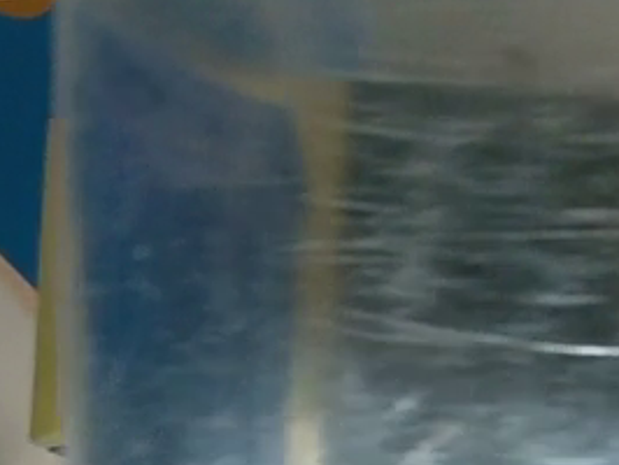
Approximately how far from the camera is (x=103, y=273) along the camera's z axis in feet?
0.22

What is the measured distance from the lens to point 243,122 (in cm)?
6.7

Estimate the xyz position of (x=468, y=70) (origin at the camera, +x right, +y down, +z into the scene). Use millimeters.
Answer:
(11, -11, 65)

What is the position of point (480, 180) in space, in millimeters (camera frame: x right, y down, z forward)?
(12, -4, 64)

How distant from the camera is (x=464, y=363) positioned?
6.2 cm

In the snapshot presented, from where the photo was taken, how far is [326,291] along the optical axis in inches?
2.52

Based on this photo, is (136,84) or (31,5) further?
(31,5)

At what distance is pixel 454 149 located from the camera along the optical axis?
0.211 ft

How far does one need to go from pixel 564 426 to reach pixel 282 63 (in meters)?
0.03

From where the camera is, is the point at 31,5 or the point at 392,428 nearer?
the point at 392,428

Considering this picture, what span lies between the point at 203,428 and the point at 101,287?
0.040ft

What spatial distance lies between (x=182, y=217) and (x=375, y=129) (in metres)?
0.01

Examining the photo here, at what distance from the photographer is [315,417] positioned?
6.3 cm

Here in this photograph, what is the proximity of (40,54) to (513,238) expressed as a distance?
23.38 inches

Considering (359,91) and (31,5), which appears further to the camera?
(31,5)

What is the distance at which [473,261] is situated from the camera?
0.206ft

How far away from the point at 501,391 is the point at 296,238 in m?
0.02

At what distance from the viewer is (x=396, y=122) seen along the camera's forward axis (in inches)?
2.57

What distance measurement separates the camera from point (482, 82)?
0.07 m

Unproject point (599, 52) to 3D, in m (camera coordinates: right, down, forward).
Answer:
(0.021, -0.013, 0.064)
